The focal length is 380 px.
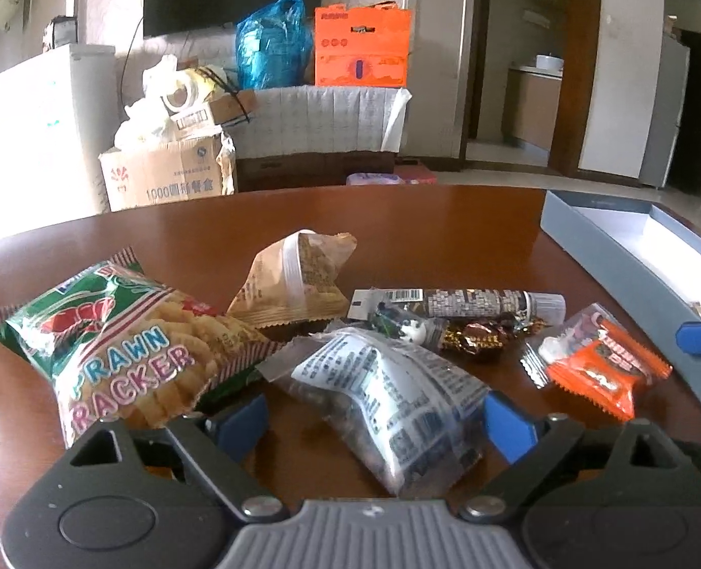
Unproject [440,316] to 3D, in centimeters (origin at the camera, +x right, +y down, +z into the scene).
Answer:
(5.0, 1.8, 20.8)

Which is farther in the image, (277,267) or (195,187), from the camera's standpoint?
(195,187)

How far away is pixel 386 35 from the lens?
1.369 meters

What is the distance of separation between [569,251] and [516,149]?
3.248 meters

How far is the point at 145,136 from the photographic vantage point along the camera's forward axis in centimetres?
116.5

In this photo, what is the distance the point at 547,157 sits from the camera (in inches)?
110.02

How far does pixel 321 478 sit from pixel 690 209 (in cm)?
386.6

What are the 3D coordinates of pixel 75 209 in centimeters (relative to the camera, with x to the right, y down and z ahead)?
(-117.4, -33.5, 128.8)

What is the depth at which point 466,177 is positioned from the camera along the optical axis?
6.871ft

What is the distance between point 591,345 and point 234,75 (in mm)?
1781

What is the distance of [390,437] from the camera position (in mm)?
126

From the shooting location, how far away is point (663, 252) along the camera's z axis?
315 mm

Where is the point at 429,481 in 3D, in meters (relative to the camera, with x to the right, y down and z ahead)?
(0.028, 0.072, 0.125)

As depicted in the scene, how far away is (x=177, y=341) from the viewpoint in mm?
142

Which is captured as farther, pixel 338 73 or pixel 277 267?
pixel 338 73

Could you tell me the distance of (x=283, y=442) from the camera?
15.5 cm

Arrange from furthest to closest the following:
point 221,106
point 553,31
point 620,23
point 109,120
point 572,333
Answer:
1. point 553,31
2. point 620,23
3. point 109,120
4. point 221,106
5. point 572,333

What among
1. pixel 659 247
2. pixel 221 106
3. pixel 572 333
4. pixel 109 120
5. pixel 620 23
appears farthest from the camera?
pixel 620 23

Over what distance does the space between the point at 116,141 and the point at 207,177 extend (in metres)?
0.439

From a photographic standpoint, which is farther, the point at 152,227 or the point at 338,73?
the point at 338,73

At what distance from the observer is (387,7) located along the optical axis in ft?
4.215

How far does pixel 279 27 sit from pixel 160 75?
1.866 feet

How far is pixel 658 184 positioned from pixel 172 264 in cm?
397.1
